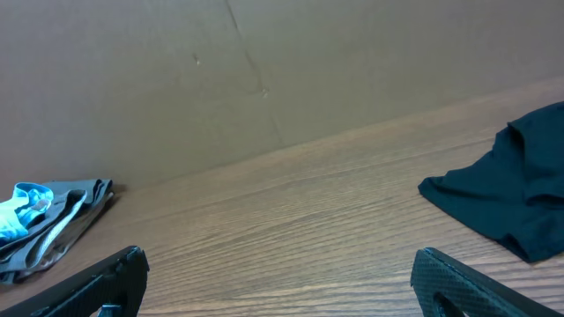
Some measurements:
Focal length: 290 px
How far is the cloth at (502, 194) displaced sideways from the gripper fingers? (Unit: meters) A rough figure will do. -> Roughly 0.24 m right.
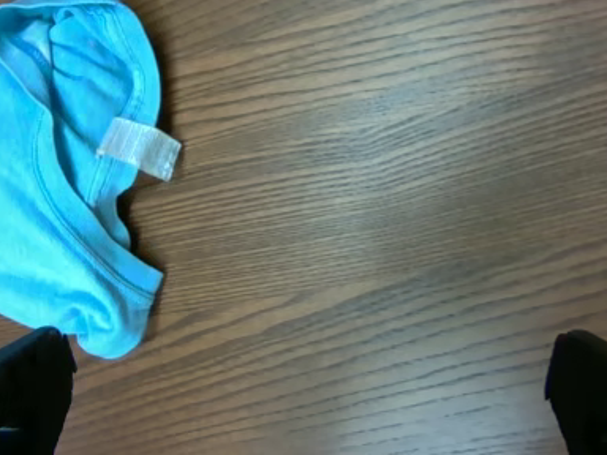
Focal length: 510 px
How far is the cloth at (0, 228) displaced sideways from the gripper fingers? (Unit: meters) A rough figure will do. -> Roughly 0.19 m left.
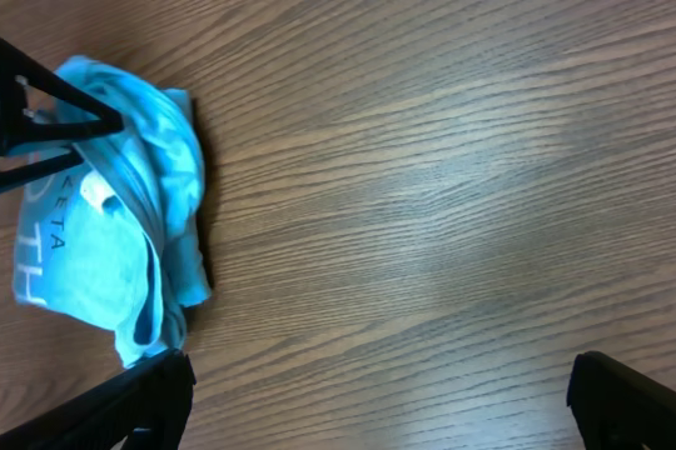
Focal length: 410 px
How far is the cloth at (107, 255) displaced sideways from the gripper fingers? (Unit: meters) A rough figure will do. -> Roughly 0.21 m left.
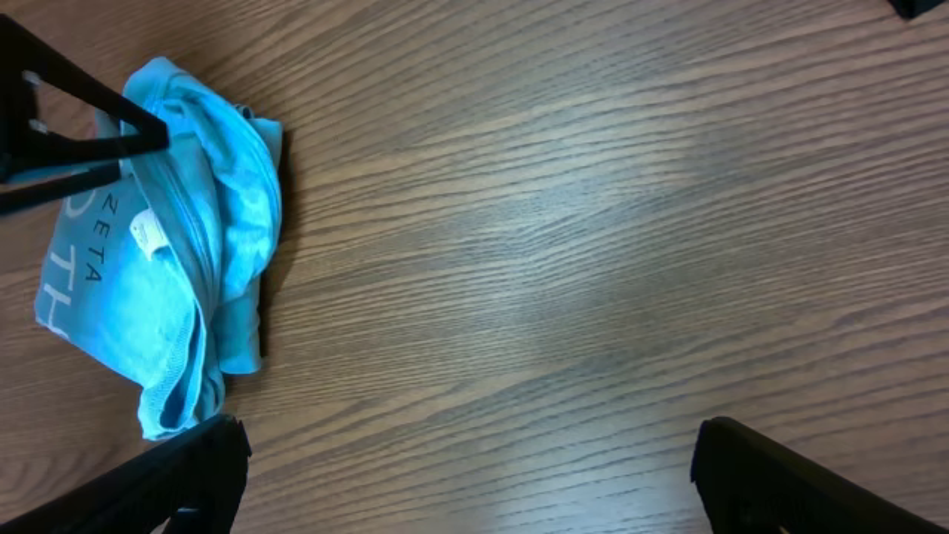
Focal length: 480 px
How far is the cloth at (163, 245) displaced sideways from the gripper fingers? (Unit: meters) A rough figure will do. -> Roughly 0.19 m left.
